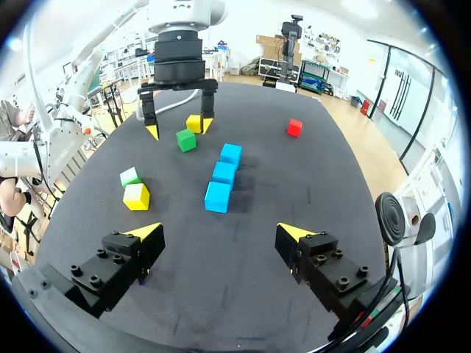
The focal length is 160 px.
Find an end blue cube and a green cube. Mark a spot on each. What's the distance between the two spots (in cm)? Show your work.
End blue cube: pixel (216, 198), depth ≈ 19.6 cm
Green cube: pixel (185, 137), depth ≈ 27.9 cm
Gap across the image ≈ 11.6 cm
Depth gap = 27.9 - 19.6 = 8.3 cm
Total distance = √(gap across the image² + depth gap²) = √(11.6² + 8.3²) = 14.3 cm
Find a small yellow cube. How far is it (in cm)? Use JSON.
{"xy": [193, 121], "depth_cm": 32.0}
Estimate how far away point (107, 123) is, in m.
1.876
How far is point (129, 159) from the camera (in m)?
0.280
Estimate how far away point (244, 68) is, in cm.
338.8
